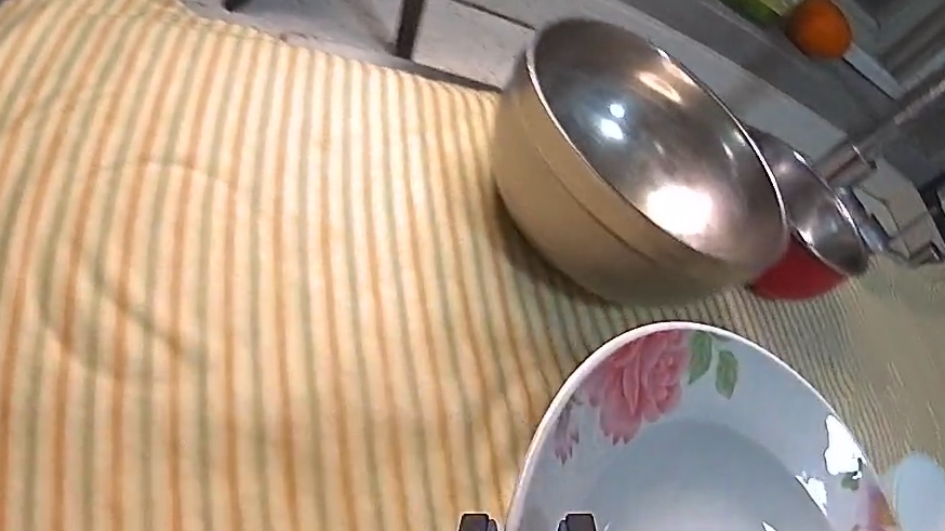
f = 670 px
Is the width of the steel bowl above 7 inches?
Answer: Nope.
Tell me how far it is between the striped cloth seen at (132, 251) and the steel bowl seen at (640, 164).
Answer: 9.1 inches.
Can you tell me which is farther away, the striped cloth or the steel bowl?
Answer: The steel bowl.
